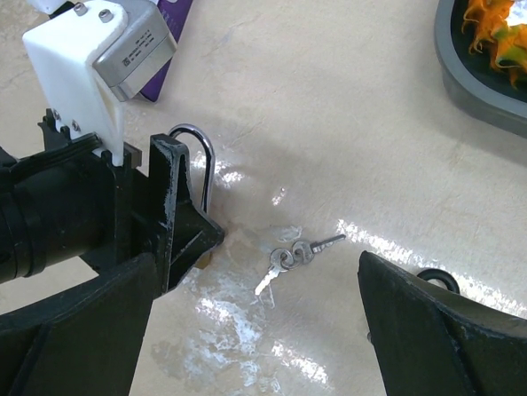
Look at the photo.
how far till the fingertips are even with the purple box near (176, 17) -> 26.5 centimeters.
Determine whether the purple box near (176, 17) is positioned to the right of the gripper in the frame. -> Nope.
